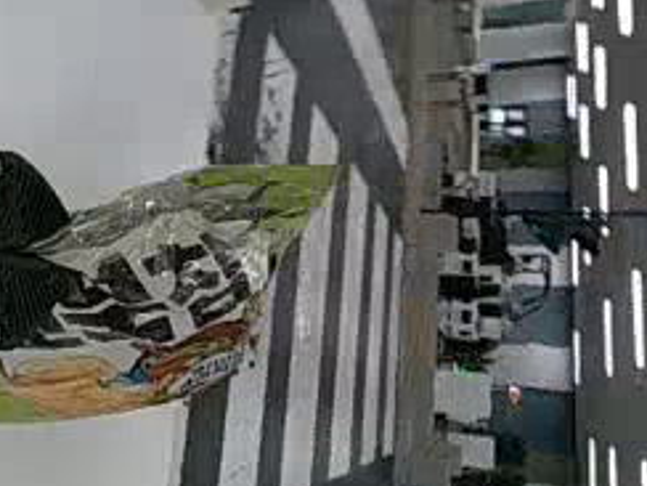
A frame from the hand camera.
1. Check whether the distance from the camera to point 279,57 is below 3.9 metres.
1) No
2) Yes
2
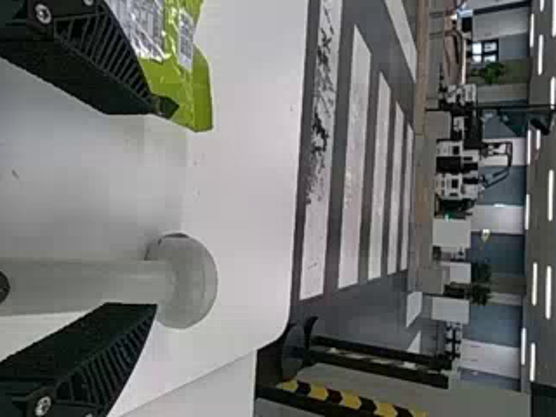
2. Check whether the distance from the camera to point 247,193 is below 1 metre.
1) No
2) Yes
2
